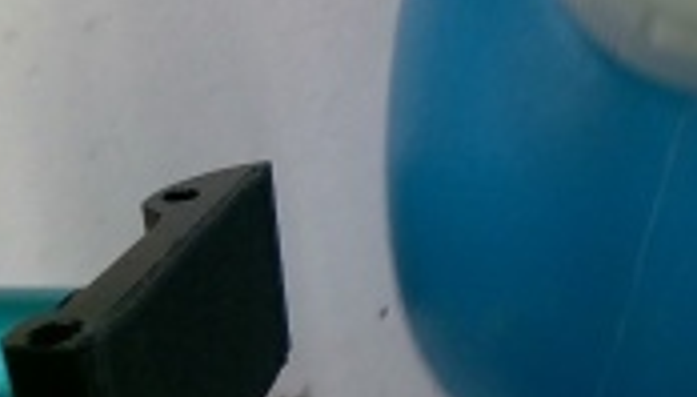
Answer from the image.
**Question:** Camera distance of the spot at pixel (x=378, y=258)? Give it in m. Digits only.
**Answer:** 0.239

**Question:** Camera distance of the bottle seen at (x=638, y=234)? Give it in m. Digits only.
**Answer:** 0.108

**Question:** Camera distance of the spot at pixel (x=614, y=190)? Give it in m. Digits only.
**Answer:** 0.108

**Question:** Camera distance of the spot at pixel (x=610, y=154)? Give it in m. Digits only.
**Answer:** 0.107

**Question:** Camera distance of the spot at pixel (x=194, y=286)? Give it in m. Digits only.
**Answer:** 0.089

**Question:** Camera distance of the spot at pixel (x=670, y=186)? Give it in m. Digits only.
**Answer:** 0.105

